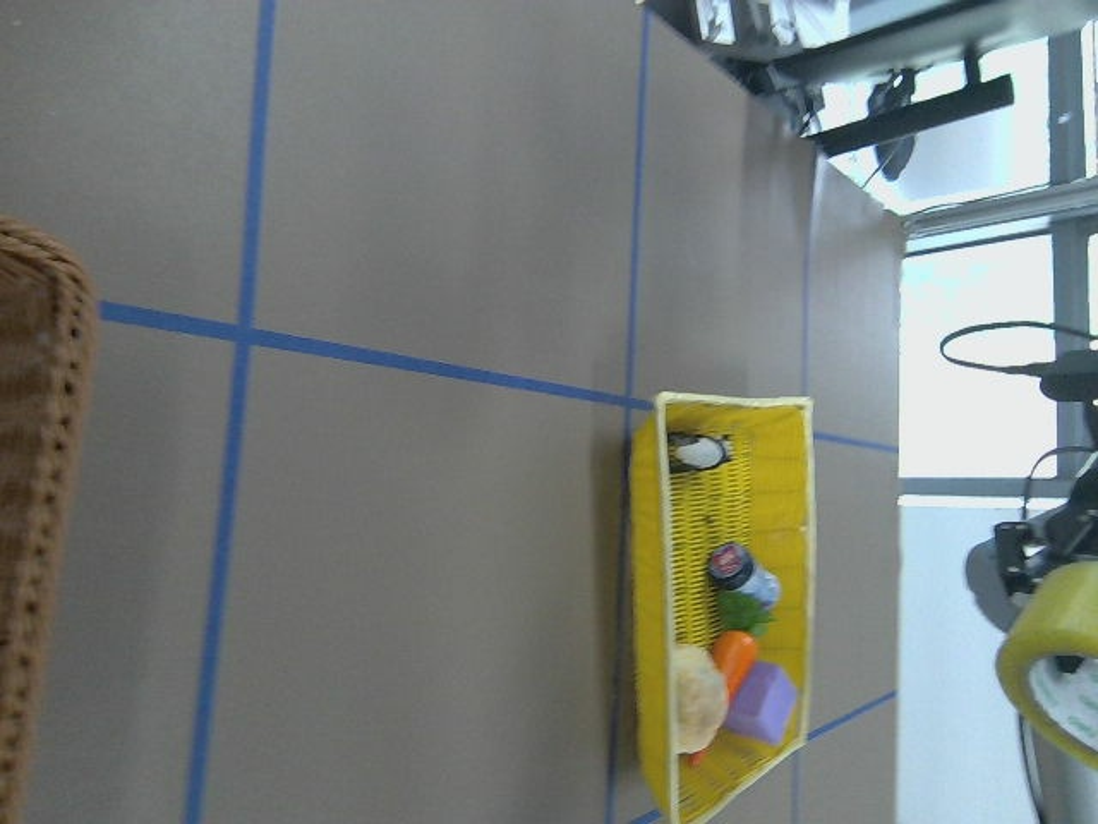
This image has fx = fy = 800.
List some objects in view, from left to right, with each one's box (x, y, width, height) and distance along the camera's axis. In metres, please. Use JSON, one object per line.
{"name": "brown wicker basket", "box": [0, 215, 98, 609], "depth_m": 0.342}
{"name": "yellow plastic basket", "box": [631, 393, 184, 431], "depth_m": 0.923}
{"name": "beige round food", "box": [673, 644, 54, 110], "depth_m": 0.742}
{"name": "orange carrot", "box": [712, 630, 46, 70], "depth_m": 0.833}
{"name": "purple block", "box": [724, 661, 74, 84], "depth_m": 0.818}
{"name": "yellow tape roll", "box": [997, 561, 101, 206], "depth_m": 0.391}

